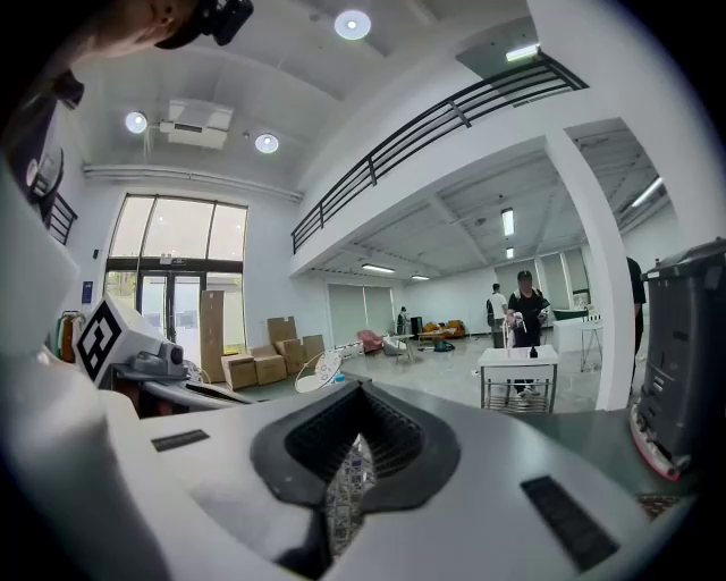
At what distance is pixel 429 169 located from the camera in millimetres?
1475

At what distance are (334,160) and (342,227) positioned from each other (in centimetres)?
182.0

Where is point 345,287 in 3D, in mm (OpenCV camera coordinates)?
(-560, -197, 5291)

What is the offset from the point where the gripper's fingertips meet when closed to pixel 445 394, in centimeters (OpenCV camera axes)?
(117.6, 138.0, 200.1)

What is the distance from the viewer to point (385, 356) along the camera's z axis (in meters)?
4.673

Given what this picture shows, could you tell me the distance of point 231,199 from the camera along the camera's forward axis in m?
3.317

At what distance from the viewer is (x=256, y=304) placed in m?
3.501

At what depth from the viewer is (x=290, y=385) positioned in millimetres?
2513

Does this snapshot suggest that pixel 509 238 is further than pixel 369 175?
Yes

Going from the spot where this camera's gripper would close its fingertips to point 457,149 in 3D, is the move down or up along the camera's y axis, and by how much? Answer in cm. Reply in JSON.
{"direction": "up", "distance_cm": 145.0}

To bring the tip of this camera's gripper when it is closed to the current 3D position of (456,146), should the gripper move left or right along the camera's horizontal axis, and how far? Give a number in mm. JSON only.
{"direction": "right", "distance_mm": 911}

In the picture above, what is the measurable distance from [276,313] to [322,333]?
4.412 feet

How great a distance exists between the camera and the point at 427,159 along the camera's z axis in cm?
147.6

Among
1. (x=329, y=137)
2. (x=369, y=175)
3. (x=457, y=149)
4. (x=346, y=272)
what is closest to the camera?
(x=457, y=149)

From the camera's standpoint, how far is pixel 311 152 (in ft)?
10.580

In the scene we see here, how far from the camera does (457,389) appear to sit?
213.8 centimetres

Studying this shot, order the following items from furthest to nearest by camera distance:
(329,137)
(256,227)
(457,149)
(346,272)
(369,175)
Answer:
(346,272), (256,227), (329,137), (369,175), (457,149)

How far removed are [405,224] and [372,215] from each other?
89.2cm

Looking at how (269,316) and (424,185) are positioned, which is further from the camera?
(269,316)

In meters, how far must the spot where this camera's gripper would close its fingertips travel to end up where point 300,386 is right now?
1.575

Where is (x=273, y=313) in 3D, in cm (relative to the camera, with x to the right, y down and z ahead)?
(-209.6, 46.3, 373.6)

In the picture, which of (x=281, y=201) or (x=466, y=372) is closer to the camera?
(x=466, y=372)

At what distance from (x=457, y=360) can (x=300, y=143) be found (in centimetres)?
600.7

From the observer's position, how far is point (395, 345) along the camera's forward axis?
15.499ft

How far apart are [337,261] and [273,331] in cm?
219.0

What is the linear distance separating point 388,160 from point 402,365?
3915 mm

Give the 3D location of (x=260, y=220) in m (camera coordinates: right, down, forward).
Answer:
(-2.608, -1.858, 3.763)
